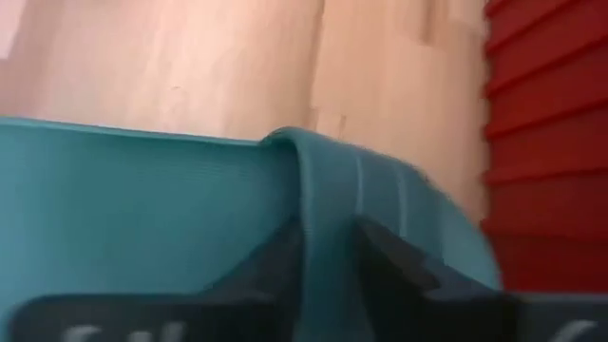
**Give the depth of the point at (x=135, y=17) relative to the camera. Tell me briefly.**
Close to 14.9 cm.

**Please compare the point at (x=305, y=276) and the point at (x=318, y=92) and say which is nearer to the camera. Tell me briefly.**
That's the point at (x=305, y=276).

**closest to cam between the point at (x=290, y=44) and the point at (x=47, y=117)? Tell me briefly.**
The closer one is the point at (x=47, y=117).

